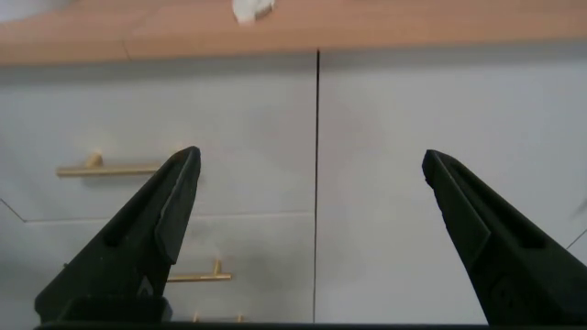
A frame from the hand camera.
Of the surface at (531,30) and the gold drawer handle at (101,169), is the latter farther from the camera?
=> yes
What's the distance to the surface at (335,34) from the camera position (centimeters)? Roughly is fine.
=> The surface at (335,34) sits about 21 centimeters away.
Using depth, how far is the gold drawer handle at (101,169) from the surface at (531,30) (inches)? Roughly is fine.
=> It comes to 15 inches.
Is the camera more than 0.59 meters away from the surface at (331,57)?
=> no
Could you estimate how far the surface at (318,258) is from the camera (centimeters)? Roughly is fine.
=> 46 centimeters from the camera.
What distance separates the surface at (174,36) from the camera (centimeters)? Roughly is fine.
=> Maybe 21 centimeters.
